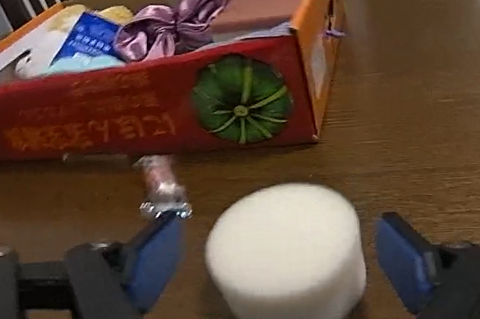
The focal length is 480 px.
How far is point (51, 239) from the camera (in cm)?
25.2
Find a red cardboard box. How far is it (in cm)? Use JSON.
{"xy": [151, 109], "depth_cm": 28.0}
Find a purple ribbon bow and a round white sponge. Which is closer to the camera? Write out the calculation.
Purple ribbon bow: pixel (174, 25), depth ≈ 43.6 cm
Round white sponge: pixel (289, 266), depth ≈ 16.0 cm
Depths: 16.0 < 43.6
Answer: round white sponge
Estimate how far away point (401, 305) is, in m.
0.169
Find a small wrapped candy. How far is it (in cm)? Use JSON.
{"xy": [161, 186], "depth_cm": 24.8}
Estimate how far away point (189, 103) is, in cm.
27.3
